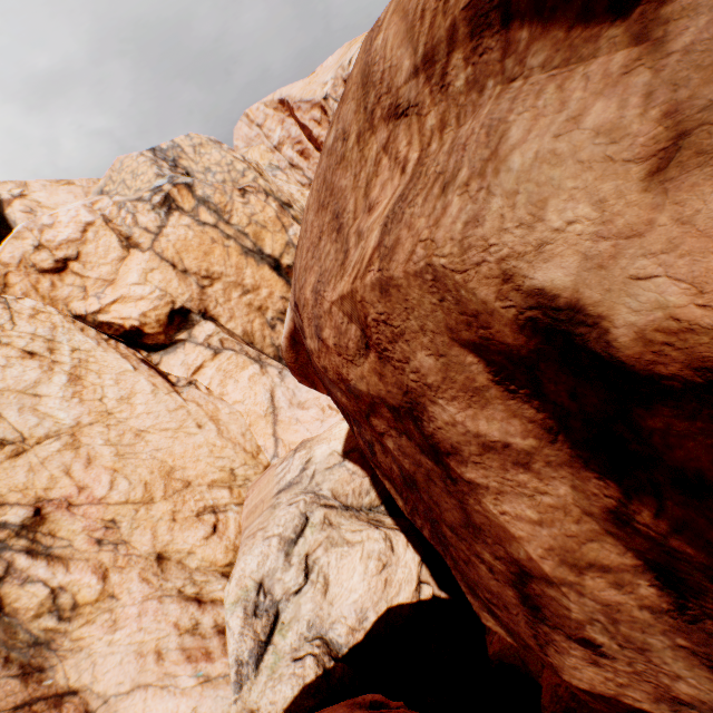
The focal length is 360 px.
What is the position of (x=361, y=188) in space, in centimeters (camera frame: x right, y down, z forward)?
(5, -178, 379)

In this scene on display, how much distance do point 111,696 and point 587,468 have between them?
1415 cm

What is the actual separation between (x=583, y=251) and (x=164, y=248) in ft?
80.1

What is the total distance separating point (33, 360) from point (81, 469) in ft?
19.6

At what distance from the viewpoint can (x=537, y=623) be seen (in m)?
3.41

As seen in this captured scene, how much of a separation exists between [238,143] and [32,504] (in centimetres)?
4369

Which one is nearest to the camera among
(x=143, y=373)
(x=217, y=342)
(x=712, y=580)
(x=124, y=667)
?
(x=712, y=580)

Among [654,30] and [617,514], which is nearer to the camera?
[654,30]

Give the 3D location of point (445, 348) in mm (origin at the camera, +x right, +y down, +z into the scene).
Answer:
(686, -65, 2760)

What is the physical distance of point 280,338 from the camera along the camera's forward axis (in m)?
25.6

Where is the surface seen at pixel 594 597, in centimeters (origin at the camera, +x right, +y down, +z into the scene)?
(176, 179, 264)

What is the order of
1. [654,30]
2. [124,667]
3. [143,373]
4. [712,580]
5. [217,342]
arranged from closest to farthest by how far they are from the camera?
[654,30] → [712,580] → [124,667] → [143,373] → [217,342]

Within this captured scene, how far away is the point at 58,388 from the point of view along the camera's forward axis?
16.0 meters

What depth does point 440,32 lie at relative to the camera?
9.11ft

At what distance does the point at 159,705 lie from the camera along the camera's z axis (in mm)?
9539

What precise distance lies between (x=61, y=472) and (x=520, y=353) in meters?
17.3

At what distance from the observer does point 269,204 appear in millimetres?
27688

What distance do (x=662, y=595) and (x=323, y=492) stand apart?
12.3m

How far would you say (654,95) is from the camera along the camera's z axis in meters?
1.50

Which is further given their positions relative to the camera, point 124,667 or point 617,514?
point 124,667

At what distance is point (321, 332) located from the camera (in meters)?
4.31

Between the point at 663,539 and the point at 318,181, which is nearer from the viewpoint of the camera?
the point at 663,539

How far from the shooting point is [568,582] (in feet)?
8.96
